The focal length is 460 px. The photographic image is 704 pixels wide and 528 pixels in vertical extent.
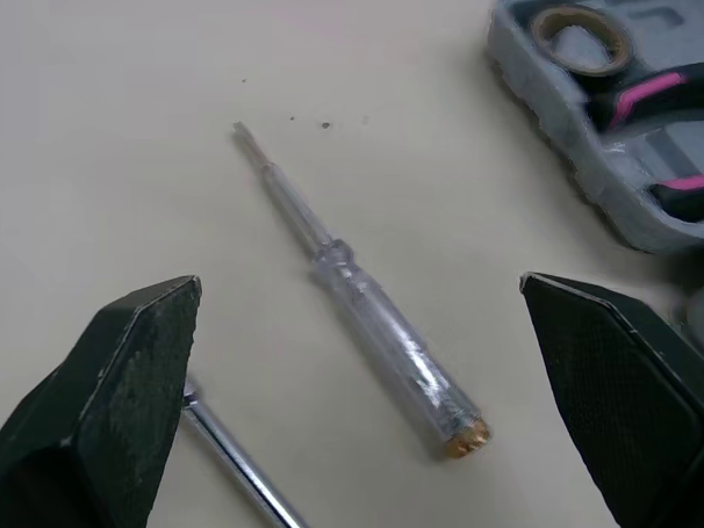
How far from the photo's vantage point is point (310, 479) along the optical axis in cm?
11.7

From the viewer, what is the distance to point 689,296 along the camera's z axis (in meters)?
0.14

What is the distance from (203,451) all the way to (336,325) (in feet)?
0.17

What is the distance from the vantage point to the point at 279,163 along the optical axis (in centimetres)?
16.7

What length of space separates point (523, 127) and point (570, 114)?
0.02 m

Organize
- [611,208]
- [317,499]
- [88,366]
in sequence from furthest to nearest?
[611,208], [317,499], [88,366]

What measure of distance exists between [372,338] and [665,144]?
4.91 inches

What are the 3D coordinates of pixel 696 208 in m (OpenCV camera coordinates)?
(0.110, -0.018, 0.144)

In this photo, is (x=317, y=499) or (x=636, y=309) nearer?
(x=636, y=309)

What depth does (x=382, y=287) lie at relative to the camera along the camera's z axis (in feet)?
0.47

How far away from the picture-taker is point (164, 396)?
0.250 feet

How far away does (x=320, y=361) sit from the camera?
5.25 inches

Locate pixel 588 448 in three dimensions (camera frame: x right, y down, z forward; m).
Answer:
(0.039, 0.031, 0.075)

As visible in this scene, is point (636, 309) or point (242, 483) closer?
point (636, 309)

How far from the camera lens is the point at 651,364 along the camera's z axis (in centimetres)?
6.2

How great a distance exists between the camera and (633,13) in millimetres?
192

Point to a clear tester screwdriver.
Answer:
(358,295)

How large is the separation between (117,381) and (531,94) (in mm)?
178
